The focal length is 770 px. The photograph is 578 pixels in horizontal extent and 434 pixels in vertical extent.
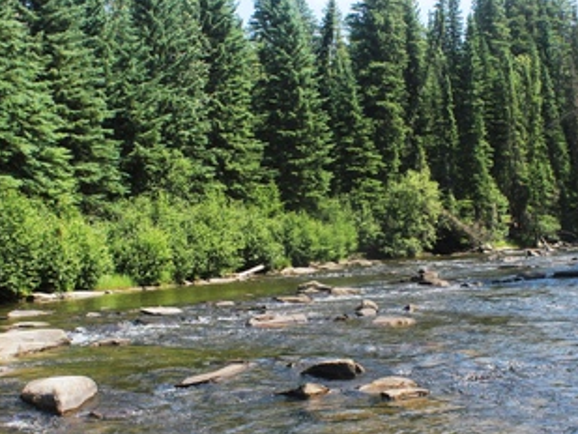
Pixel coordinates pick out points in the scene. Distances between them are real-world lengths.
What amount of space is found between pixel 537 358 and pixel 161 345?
26.7ft

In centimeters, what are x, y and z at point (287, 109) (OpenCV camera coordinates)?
(-8, -914, 6701)

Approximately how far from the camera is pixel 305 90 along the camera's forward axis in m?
67.1

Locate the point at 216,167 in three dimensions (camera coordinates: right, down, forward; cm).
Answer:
(-561, -381, 6117)

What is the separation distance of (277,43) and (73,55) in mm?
23278

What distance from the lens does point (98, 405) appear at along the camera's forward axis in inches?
439

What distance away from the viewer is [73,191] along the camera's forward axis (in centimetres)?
4571

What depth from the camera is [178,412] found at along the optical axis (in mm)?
10568

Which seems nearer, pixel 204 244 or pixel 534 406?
pixel 534 406

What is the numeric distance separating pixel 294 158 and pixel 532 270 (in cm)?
3183

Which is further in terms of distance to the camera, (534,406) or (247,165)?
(247,165)

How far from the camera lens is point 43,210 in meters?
36.0

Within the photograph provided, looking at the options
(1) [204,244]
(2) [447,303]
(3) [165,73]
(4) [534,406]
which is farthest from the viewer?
(3) [165,73]

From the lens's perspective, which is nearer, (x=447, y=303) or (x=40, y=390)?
(x=40, y=390)

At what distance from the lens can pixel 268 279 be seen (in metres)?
40.3

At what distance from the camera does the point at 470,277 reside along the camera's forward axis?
33775 mm

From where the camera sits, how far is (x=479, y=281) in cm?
3128

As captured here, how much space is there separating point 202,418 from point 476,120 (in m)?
71.8

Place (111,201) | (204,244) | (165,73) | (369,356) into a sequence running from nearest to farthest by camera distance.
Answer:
(369,356) < (204,244) < (111,201) < (165,73)

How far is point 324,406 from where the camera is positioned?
10.5m

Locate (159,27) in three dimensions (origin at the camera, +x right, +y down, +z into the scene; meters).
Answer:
(-9.83, -14.54, 61.42)

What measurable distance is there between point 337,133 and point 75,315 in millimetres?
50811

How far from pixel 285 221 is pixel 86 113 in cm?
1400
